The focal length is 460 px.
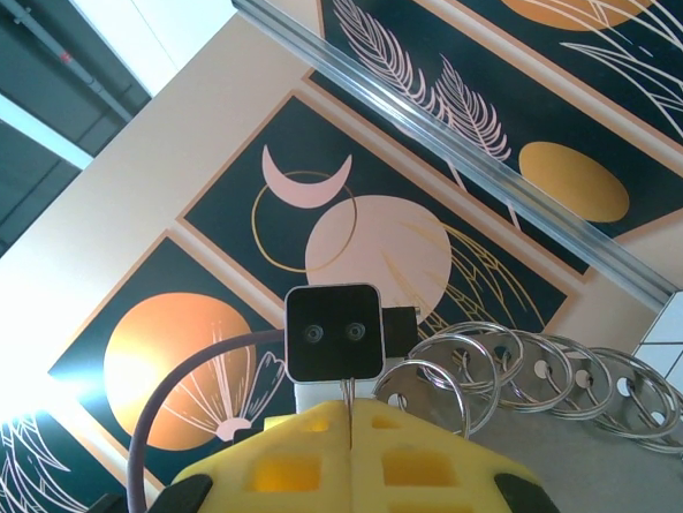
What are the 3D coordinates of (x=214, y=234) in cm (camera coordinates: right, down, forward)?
(-22.5, -3.9, 80.9)

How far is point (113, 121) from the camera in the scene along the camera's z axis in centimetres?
322.1

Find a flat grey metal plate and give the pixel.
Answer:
[597, 460]

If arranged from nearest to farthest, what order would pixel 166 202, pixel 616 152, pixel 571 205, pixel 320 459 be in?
1. pixel 320 459
2. pixel 616 152
3. pixel 571 205
4. pixel 166 202

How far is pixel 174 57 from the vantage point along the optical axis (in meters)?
2.41

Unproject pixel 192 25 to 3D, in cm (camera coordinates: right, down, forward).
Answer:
(-74.5, -115.4, 226.5)

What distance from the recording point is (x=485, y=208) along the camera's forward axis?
2.619 feet

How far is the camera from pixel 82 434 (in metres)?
0.75

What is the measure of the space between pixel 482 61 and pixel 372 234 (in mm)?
324

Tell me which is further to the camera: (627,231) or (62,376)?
(62,376)

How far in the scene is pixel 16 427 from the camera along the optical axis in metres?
0.75

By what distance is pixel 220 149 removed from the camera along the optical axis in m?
0.84

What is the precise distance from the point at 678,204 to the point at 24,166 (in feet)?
11.66

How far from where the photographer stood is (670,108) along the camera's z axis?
1.548 ft

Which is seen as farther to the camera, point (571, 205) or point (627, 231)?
point (571, 205)

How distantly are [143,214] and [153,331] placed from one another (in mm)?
210

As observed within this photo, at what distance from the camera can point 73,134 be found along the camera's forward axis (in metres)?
3.10
